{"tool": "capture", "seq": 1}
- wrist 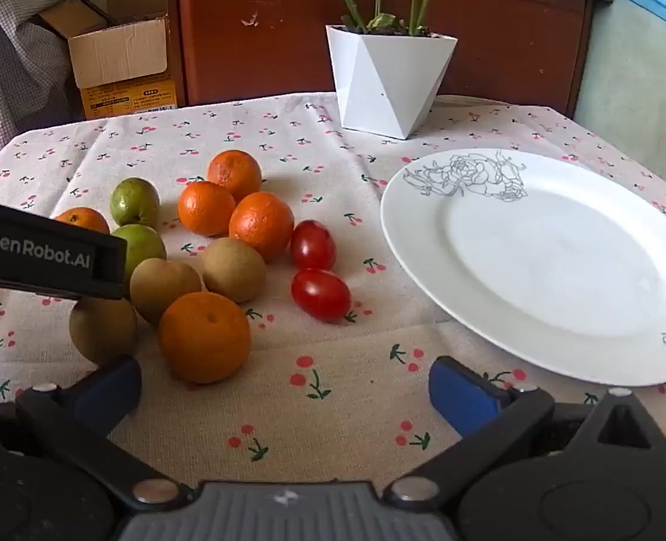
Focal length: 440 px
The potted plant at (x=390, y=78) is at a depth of 30 cm.
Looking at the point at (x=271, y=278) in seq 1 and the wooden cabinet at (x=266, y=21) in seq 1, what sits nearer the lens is the point at (x=271, y=278) in seq 1.
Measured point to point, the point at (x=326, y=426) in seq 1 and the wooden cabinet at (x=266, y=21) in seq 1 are 34 cm apart.
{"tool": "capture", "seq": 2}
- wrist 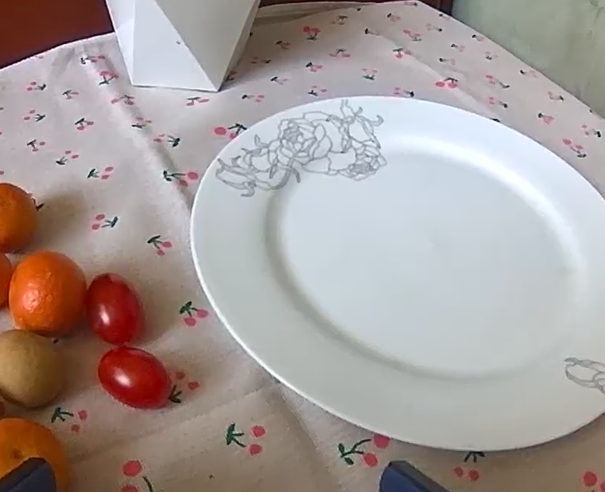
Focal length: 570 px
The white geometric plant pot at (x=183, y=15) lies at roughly 29 cm from the camera.
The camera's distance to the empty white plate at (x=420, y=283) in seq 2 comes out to 23 cm.
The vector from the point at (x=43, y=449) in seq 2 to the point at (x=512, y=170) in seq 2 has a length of 25 cm.
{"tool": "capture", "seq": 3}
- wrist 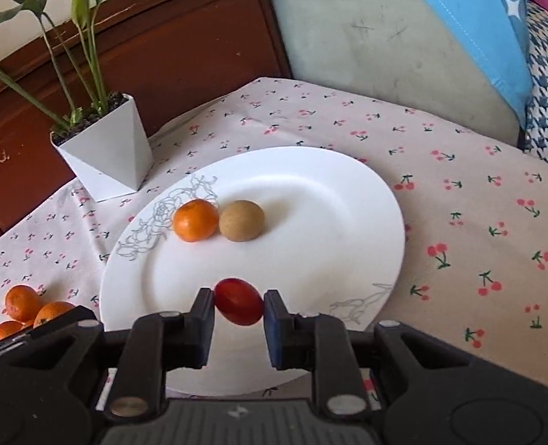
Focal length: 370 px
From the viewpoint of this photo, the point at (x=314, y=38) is 42 cm away.
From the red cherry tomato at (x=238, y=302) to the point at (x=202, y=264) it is 11 cm.
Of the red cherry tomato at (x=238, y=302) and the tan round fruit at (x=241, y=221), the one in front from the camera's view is the red cherry tomato.
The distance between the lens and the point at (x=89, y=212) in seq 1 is 19 cm.
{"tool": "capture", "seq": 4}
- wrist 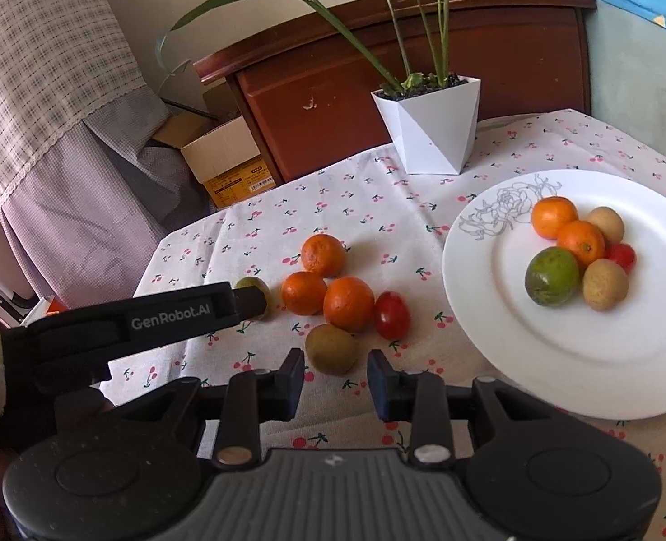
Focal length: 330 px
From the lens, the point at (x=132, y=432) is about 6 cm away.
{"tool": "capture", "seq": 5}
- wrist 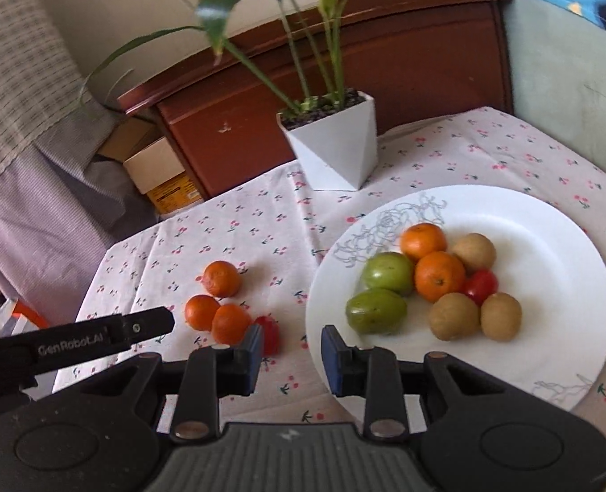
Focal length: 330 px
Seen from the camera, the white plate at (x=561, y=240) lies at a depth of 17 cm.
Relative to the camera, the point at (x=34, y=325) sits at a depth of 36 cm.
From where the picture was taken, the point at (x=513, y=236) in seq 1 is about 22 cm away.
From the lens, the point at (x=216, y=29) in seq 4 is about 56 cm away.
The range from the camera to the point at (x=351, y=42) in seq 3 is 37 cm.
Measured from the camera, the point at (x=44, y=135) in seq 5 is 39 cm away.
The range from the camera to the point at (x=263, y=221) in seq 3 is 24 cm.
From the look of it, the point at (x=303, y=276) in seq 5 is 26 cm from the camera.
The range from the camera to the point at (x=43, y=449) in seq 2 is 15 cm.
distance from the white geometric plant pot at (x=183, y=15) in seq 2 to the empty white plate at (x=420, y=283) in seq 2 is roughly 19 cm
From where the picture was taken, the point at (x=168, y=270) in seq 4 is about 32 cm away.
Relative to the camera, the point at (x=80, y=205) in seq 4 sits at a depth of 39 cm.
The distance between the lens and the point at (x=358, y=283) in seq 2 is 23 cm.
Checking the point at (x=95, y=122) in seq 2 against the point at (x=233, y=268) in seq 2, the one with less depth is the point at (x=233, y=268) in seq 2.
